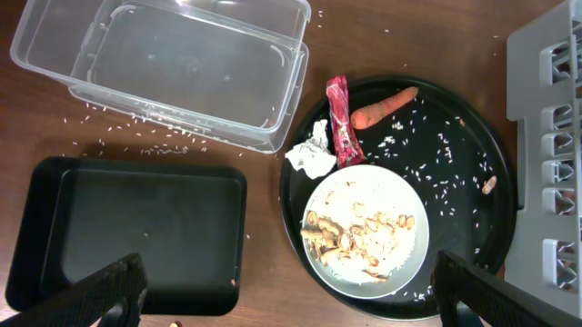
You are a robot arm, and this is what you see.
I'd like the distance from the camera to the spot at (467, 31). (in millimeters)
approx. 517 mm

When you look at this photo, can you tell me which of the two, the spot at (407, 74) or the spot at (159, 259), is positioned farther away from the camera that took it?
the spot at (407, 74)

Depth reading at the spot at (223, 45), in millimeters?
approx. 460 mm

